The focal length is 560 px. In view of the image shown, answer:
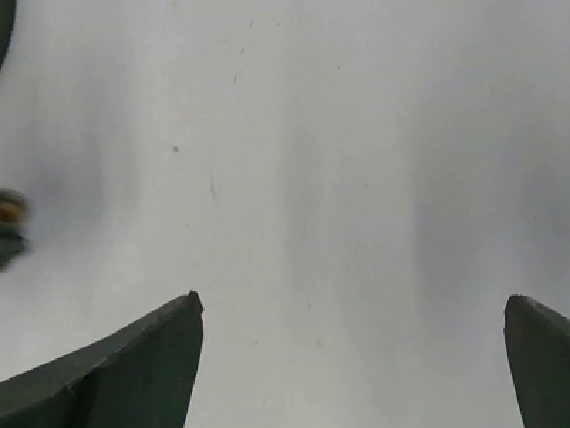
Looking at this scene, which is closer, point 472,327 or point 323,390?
point 472,327

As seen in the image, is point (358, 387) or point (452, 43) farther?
point (358, 387)

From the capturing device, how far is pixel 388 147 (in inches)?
10.93

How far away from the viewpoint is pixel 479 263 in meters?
0.252

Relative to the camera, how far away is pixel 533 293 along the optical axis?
0.786 ft

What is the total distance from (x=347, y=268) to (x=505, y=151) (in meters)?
0.098

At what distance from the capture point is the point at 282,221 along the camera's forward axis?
30.9 centimetres

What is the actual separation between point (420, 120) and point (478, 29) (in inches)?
1.96

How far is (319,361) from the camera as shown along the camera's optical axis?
295 millimetres

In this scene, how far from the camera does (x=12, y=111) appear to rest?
1.390 ft

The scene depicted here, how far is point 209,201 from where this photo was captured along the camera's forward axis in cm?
33.4

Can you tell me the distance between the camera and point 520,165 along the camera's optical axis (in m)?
0.244

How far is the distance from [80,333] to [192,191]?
0.434 ft

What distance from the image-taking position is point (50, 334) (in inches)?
15.79

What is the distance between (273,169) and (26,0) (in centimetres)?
23.7

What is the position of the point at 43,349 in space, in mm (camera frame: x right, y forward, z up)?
(-167, 405, -95)

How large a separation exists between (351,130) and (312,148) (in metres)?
0.025

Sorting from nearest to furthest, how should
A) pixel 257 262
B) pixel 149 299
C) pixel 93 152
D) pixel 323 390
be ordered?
pixel 323 390 < pixel 257 262 < pixel 149 299 < pixel 93 152

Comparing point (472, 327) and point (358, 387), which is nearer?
point (472, 327)

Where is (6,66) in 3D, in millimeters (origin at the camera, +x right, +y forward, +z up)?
(-197, 428, 105)

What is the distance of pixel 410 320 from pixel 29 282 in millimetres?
280

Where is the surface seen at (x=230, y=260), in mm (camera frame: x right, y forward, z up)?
(-30, 325, -27)

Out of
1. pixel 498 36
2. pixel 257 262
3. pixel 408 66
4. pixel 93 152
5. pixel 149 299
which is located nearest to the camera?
pixel 498 36
